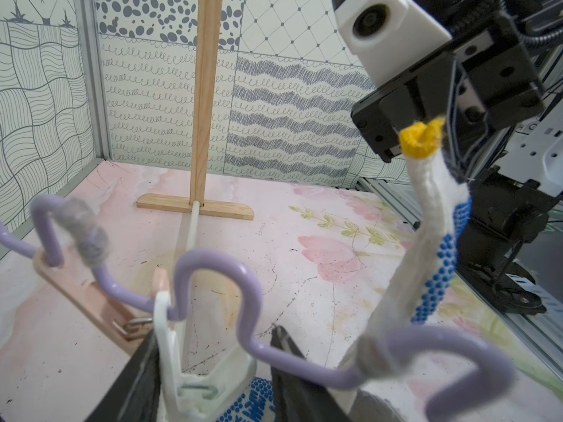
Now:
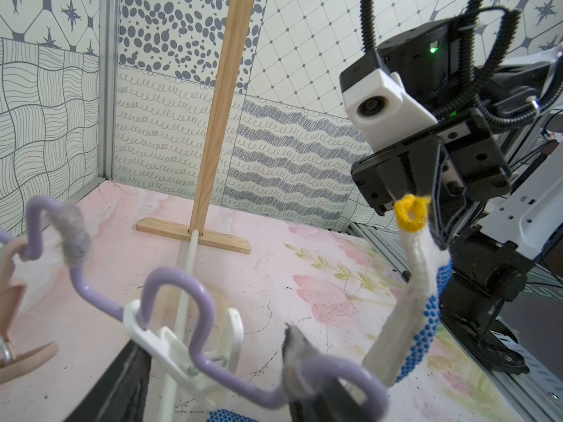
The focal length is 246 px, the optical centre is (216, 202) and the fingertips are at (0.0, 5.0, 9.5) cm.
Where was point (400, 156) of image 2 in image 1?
[407, 84]
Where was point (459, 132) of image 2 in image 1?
[479, 45]
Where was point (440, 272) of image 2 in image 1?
[457, 210]
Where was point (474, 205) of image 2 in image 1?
[496, 135]
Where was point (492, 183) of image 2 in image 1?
[520, 103]
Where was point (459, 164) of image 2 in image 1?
[479, 85]
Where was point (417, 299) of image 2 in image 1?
[429, 241]
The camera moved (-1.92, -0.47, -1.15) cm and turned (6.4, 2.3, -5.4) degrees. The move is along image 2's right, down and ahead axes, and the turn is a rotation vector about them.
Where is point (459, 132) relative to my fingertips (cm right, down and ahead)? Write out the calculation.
Same point in image 1: (479, 45)
Lens distortion: small, but non-square pixels can throw off triangulation
Depth ~ 20.1 cm
Right of the camera ~ 19.9 cm
Down from the camera ~ -5.4 cm
From the fingertips = (right, down, depth) - fingertips = (19.9, -5.4, 20.1) - (0.0, 5.0, 9.5) = (19.9, -10.4, 10.6) cm
Between the fingers? no
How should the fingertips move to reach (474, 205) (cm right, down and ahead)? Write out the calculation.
Same point in image 1: (496, 135)
Lens distortion: small, but non-square pixels can throw off triangulation
Depth ~ 20.6 cm
Right of the camera = (x - centre x) * depth / focal length = (474 - 216) * 20.6 / 246 = 21.6 cm
Down from the camera = (y - centre y) * depth / focal length = (205 - 202) * 20.6 / 246 = 0.3 cm
From the fingertips = (right, down, depth) - fingertips = (21.6, 0.3, 20.6) - (0.0, 5.0, 9.5) = (21.6, -4.7, 11.1) cm
Between the fingers? no
